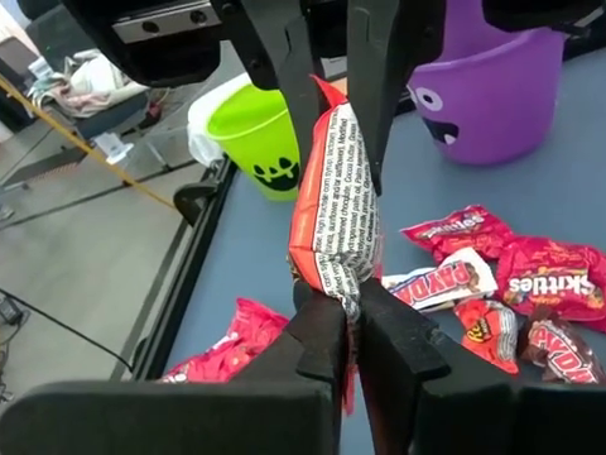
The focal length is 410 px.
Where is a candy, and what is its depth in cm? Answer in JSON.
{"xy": [470, 228], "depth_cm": 35.4}
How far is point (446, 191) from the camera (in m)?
0.411
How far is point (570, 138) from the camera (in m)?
0.390
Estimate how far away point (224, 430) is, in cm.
3.5
